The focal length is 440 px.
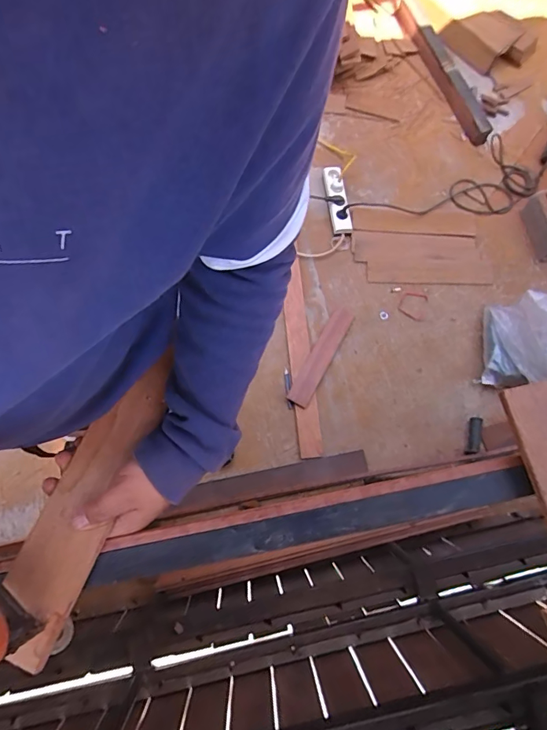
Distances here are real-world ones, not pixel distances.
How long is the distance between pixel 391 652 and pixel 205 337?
0.75 meters

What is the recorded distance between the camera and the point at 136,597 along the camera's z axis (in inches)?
43.54

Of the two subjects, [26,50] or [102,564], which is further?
[102,564]

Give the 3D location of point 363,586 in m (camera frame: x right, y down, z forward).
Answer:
(0.197, 0.486, 0.958)

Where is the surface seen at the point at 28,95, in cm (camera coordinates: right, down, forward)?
(-8.8, -9.7, 15.9)

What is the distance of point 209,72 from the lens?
0.19m

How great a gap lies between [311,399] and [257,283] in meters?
0.89

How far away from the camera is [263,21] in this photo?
0.18 meters

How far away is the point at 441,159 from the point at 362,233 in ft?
1.26

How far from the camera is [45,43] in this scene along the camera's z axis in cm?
15.3

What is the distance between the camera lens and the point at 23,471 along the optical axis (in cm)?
119.6

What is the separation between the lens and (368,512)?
42.0cm

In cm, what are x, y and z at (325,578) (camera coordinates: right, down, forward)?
(13.1, 54.3, 111.1)

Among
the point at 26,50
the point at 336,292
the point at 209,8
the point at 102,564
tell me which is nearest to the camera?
the point at 26,50

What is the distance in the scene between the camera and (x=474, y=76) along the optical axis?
1.50m

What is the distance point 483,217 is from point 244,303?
4.097 feet

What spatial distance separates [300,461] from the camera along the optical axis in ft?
3.95

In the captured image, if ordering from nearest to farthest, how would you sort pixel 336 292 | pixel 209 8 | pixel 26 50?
pixel 26 50 < pixel 209 8 < pixel 336 292

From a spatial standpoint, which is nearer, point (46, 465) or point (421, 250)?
point (46, 465)

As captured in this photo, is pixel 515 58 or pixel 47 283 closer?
pixel 47 283

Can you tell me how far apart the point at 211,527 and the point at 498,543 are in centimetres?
96.3

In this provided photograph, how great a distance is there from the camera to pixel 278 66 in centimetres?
19.8

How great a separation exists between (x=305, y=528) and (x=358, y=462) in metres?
0.82
